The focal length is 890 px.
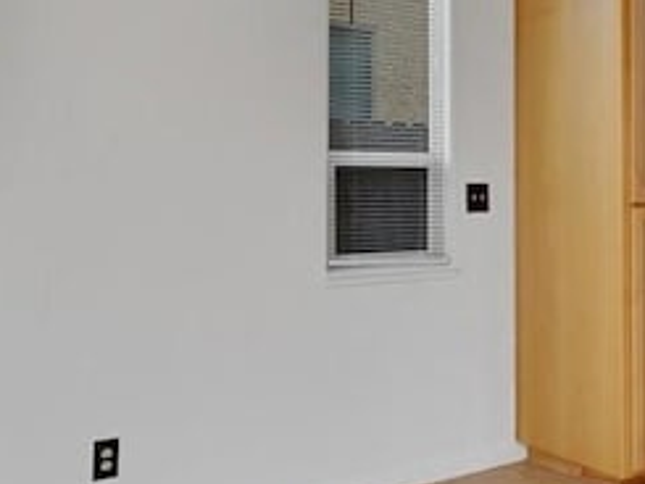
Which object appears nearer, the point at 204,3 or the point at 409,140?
the point at 204,3

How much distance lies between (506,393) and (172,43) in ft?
6.42

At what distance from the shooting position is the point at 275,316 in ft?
10.3

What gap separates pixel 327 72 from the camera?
10.5 feet

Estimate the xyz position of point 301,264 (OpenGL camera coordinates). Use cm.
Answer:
(-7, -7, -317)

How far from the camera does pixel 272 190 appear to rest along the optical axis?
309cm

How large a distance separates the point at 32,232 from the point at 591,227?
197 cm

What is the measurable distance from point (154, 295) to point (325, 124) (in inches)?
33.1

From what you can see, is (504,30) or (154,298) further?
(504,30)

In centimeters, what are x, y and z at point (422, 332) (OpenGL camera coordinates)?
(40, -35, -348)

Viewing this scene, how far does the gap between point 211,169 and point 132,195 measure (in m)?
0.27

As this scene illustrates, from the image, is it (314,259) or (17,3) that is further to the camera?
(314,259)

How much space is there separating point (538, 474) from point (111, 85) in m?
2.20

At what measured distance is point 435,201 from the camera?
11.6 feet

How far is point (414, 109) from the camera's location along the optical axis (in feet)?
11.5

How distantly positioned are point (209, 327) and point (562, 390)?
1.44 m

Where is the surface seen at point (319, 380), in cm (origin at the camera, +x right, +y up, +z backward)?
(0, -48, -324)

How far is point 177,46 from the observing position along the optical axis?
2892 mm

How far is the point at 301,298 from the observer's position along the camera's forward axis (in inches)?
125

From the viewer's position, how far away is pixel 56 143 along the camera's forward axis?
273 cm

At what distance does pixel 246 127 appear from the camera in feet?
9.94
